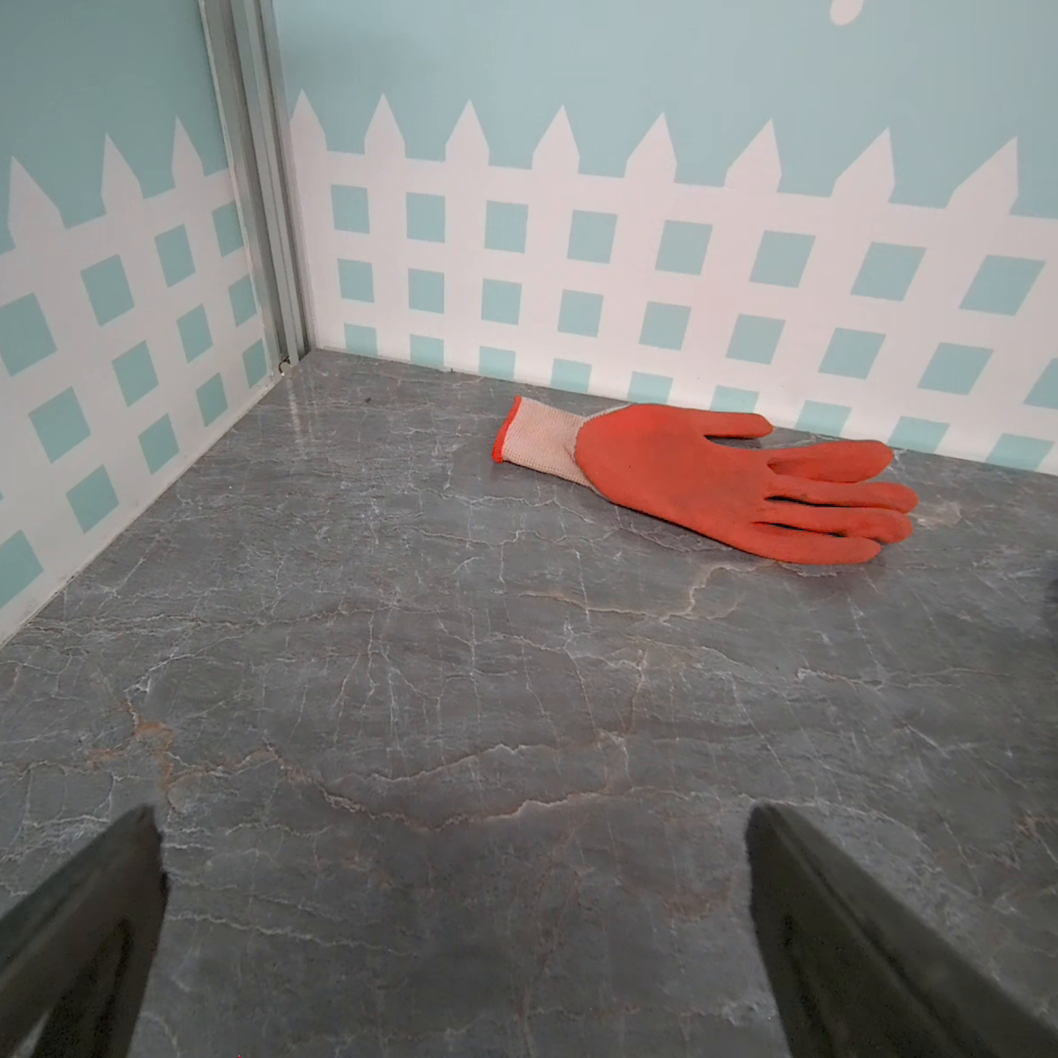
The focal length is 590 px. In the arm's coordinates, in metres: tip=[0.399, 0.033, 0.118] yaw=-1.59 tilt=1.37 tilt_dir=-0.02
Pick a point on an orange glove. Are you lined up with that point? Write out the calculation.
Orange glove: at (729, 478)
Going straight down, the gripper lands at: (445, 1041)
Error right in the image ≈ 0.157 m
Error up in the image ≈ 0.225 m
Image right, in the arm's axes = (cos(yaw), sin(yaw)) = (cos(-1.59), sin(-1.59)) = (-0.019, -1.000)
Image up, in the arm's axes = (-sin(yaw), cos(yaw)) = (1.000, -0.019)
Move = error right * image right + error up * image up = 0.157 * (-0.019, -1.000) + 0.225 * (1.000, -0.019) = (0.222, -0.161) m
Goal = tip + move = (0.399, 0.033) + (0.222, -0.161) = (0.621, -0.128) m
Length of the move = sqrt(0.222^2 + (-0.161)^2) = 0.274 m
Lined up (within 0.02 m)? 0.274 >= 0.02, so no
